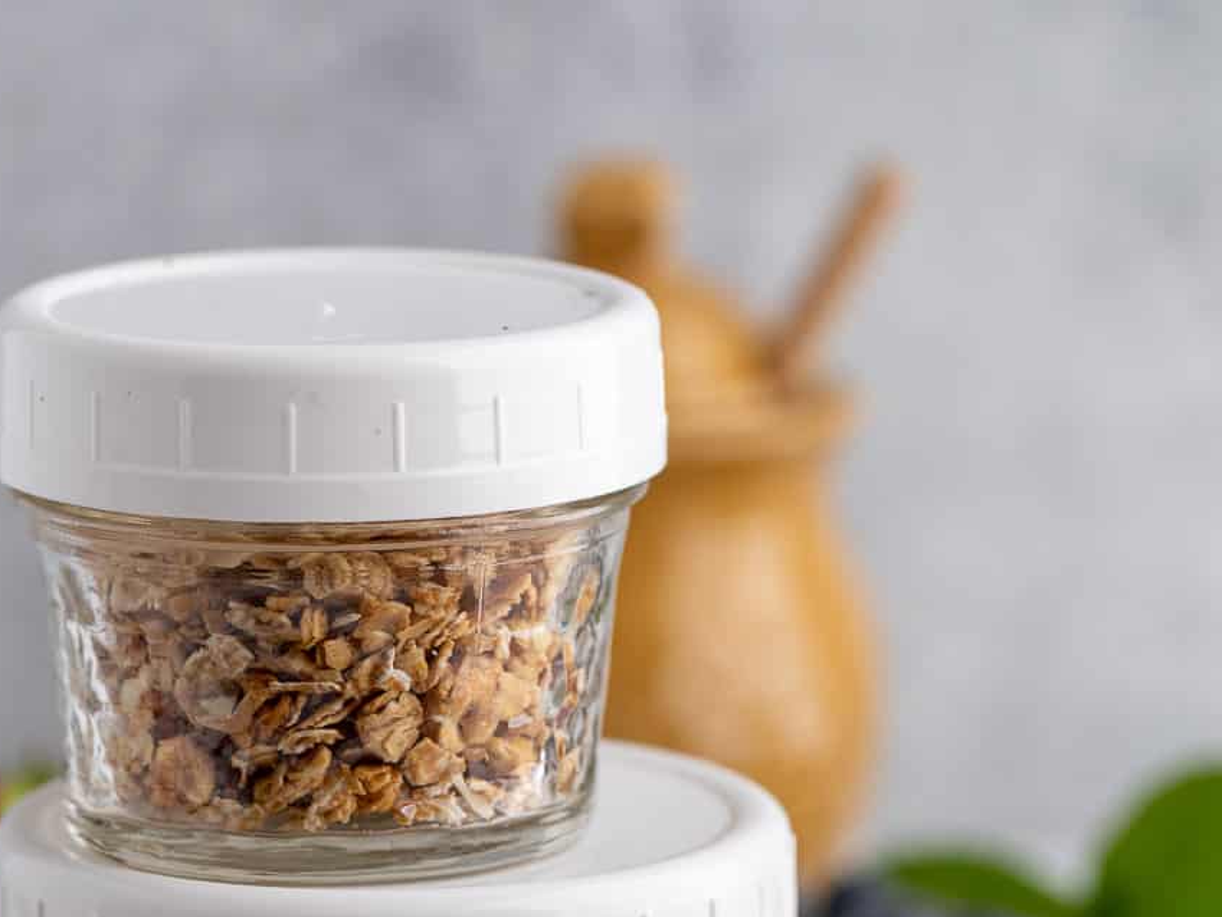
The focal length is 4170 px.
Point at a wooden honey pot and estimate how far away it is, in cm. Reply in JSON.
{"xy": [744, 524], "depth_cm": 67.1}
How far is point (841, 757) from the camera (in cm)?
68.7
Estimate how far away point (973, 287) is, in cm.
77.8
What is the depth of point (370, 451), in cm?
43.5
